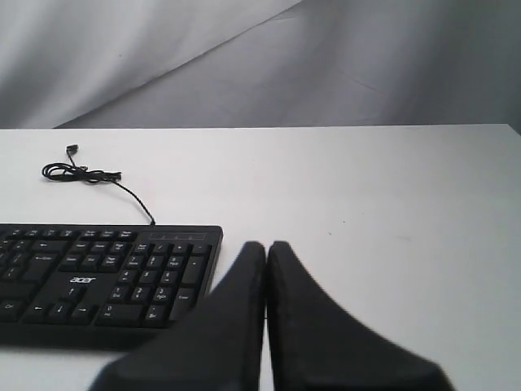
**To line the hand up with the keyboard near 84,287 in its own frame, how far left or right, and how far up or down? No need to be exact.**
15cm to the left; 14cm down.

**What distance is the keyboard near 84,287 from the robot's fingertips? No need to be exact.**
About 29cm.

